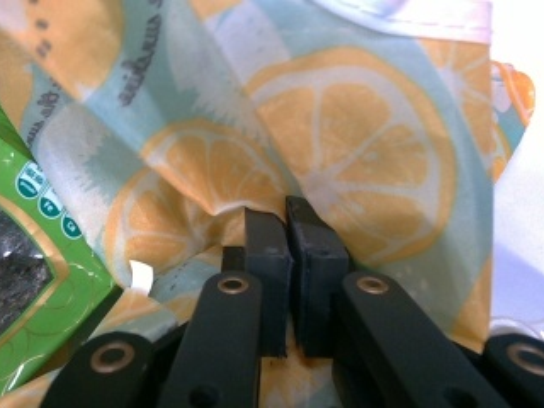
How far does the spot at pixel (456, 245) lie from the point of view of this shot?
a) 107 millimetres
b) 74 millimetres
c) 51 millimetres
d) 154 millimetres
b)

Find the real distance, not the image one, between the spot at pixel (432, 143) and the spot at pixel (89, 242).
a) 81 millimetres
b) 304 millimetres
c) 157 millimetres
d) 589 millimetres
a)

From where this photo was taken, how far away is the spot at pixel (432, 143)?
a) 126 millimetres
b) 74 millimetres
b)

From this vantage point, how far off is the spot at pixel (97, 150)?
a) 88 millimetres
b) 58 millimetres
a)

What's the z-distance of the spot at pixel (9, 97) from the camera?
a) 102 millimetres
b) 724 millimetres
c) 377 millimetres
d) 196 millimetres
a)

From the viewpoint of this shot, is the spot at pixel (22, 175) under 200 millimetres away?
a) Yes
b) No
a)

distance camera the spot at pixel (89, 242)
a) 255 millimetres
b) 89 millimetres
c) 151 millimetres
b)

